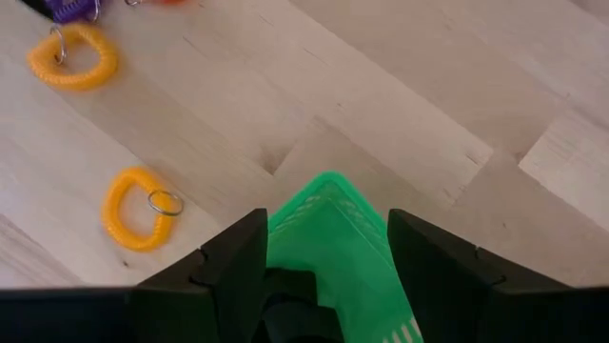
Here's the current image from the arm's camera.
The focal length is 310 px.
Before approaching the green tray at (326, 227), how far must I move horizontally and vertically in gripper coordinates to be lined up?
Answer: Right: 0.4 cm, then down: 4.6 cm.
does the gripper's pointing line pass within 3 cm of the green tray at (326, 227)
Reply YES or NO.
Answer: NO.
